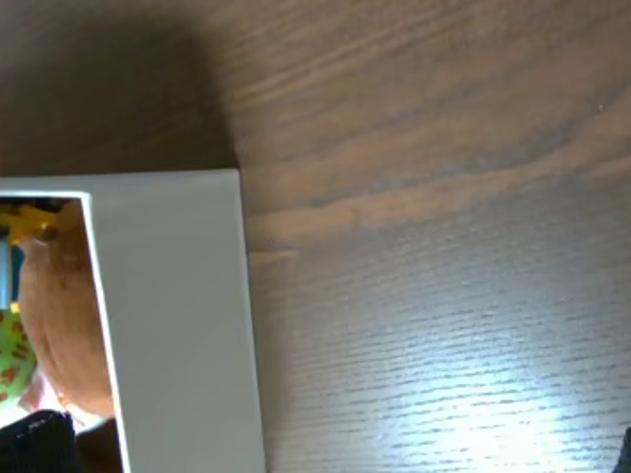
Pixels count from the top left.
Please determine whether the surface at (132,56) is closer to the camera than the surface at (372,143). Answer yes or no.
No.
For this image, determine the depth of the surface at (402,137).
264 millimetres.
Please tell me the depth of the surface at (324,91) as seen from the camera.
276 millimetres.
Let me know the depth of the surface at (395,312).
281 millimetres.
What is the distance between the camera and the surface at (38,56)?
346 millimetres.
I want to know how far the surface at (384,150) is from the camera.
269 millimetres.
